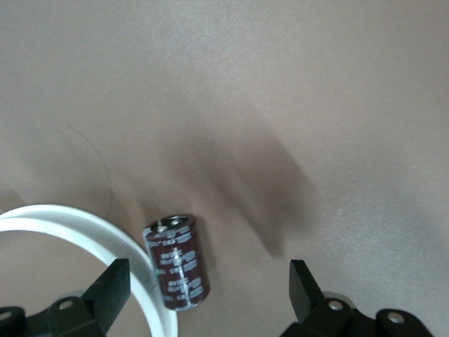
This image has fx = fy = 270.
Input: The dark brown electrolytic capacitor at pixel 176,262 — real length in mm?
Output: 53
Input: How wide is the dark brown electrolytic capacitor at pixel 176,262 from the gripper's point of view in mm?
Output: 26
Input: What's the depth of the dark brown electrolytic capacitor at pixel 176,262 in this frame in mm?
Output: 142
